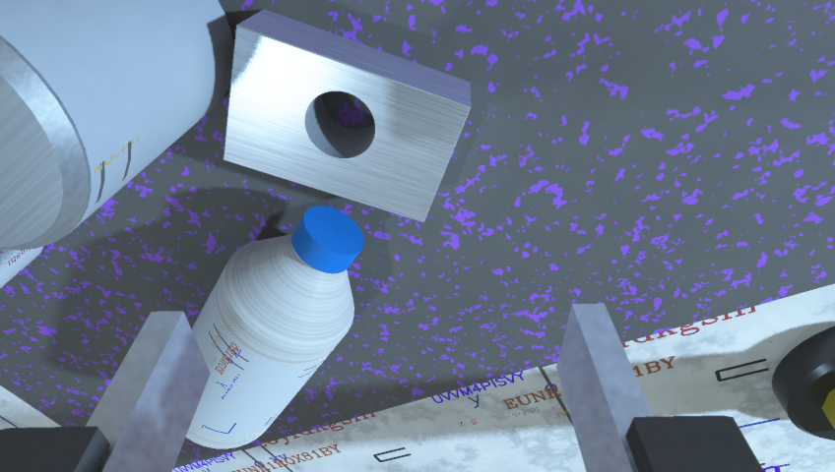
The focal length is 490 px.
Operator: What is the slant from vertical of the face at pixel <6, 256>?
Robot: 0 degrees.
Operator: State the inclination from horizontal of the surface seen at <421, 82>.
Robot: 90 degrees.
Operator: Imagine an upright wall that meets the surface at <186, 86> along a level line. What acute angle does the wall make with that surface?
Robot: 0 degrees.
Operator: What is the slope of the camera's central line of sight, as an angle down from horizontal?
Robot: 55 degrees.
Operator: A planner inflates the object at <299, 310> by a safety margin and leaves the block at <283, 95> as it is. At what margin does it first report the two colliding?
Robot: 1.2 cm.
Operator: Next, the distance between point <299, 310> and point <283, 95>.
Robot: 9.2 cm.
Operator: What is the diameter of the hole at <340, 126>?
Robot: 2.9 cm.
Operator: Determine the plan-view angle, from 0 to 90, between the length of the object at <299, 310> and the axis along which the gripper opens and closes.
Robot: 56 degrees.
